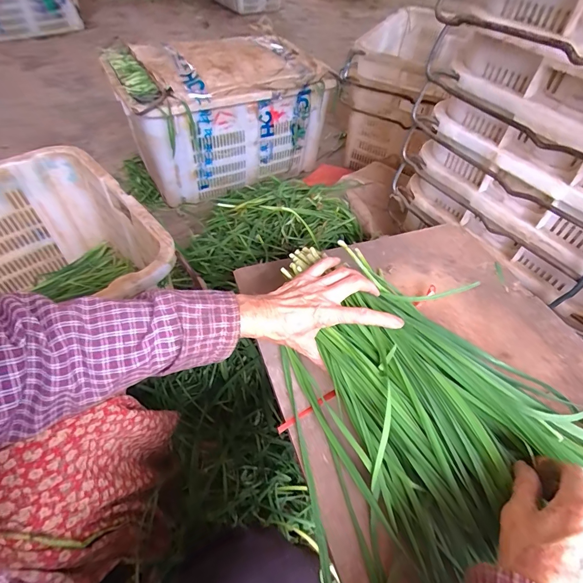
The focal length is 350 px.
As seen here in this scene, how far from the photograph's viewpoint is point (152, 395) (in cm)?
68.0

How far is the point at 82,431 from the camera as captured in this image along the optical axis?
37.1cm

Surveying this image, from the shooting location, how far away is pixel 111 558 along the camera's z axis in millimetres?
409

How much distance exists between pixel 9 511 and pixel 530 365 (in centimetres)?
60.1

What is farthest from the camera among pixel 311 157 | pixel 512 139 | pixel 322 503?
pixel 311 157

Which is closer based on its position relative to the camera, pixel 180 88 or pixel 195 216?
pixel 180 88

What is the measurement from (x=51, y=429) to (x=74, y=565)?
0.153 metres

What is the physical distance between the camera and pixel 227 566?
0.265 m

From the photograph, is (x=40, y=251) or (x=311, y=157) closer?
(x=40, y=251)

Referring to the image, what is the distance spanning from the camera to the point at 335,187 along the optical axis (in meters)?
0.977

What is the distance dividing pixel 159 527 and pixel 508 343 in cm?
54.0

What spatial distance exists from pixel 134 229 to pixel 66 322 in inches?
16.72

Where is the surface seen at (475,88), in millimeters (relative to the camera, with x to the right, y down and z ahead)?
(294, -324, 561)

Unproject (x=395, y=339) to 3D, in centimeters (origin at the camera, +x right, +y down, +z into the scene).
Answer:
(11.3, 5.3, 38.2)

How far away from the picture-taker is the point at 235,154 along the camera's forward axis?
1.087m

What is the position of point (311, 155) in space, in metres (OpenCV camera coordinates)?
(0.074, -0.509, 1.318)

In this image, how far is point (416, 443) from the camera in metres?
0.331

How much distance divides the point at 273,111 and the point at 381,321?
0.911m

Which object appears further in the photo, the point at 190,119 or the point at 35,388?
the point at 190,119

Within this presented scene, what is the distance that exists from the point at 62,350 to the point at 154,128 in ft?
2.594

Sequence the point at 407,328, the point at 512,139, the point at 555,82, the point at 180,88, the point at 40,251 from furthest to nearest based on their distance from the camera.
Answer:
1. the point at 180,88
2. the point at 40,251
3. the point at 512,139
4. the point at 555,82
5. the point at 407,328

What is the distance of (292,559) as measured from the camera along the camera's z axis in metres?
0.267

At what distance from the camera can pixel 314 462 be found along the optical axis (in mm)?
367
